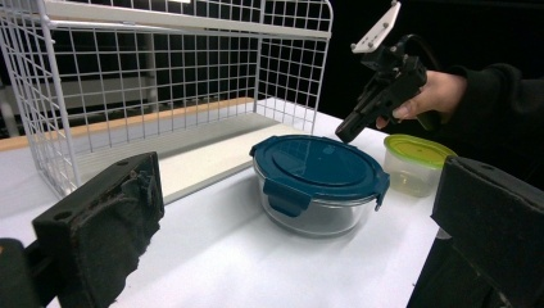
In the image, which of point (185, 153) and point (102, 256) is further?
point (185, 153)

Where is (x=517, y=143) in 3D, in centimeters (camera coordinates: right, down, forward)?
(33.0, -1.5, 37.2)

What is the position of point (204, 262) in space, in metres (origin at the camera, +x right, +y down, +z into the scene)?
(-0.062, 0.099, 0.255)

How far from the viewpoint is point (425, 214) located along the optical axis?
36.4cm

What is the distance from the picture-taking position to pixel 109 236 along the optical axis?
0.217ft

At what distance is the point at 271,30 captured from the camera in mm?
356

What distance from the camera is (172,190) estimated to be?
325mm

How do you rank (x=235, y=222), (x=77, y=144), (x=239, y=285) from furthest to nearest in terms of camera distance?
1. (x=77, y=144)
2. (x=235, y=222)
3. (x=239, y=285)

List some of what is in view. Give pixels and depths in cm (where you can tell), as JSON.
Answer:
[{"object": "dark teal clip-on lid", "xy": [314, 170], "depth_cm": 30.2}, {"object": "white wire rack", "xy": [159, 71]}, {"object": "green lid", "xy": [415, 159], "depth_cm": 37.7}]

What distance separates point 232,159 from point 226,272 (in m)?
0.193

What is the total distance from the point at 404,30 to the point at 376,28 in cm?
92.4

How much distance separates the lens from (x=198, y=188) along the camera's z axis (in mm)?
352

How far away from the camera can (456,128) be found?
1.254 ft

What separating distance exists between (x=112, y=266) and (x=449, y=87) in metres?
0.420

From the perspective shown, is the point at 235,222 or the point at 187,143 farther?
the point at 187,143

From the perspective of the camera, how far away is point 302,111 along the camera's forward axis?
0.729m

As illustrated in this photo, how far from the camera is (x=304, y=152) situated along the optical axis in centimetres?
34.3

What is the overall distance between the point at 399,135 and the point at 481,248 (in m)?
0.410
